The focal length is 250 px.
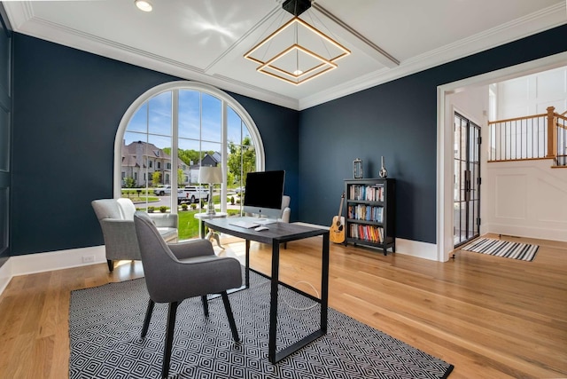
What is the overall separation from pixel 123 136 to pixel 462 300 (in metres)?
4.37

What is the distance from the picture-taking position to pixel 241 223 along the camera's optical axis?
201 cm

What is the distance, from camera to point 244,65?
3838 mm

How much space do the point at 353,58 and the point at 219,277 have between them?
349 cm

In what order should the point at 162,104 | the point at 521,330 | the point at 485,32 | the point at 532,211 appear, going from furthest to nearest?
the point at 532,211 > the point at 162,104 > the point at 485,32 > the point at 521,330

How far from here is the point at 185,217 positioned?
4.19 meters

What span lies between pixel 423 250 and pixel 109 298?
3.80 meters

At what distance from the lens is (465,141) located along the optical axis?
4.42m

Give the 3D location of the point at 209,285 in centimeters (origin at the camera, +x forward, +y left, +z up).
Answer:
(147, 43, -55)

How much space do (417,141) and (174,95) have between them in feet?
12.5

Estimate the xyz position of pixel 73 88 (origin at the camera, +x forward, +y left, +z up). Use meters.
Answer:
(3.17, 2.62, 1.26)

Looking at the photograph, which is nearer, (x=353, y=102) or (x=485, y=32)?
(x=485, y=32)

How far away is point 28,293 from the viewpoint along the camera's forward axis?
2.37 metres

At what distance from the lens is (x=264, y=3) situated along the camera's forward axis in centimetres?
250

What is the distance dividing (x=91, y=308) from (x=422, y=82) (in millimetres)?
4637

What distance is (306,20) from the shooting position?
281 centimetres

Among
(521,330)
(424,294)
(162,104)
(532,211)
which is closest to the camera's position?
(521,330)

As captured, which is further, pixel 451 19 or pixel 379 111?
pixel 379 111

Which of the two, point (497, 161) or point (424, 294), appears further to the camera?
point (497, 161)

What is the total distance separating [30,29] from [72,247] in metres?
2.53

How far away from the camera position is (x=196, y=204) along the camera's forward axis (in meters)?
4.30

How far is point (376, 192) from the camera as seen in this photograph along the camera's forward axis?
156 inches

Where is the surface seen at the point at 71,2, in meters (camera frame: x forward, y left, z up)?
(2.51, 2.10, 1.85)
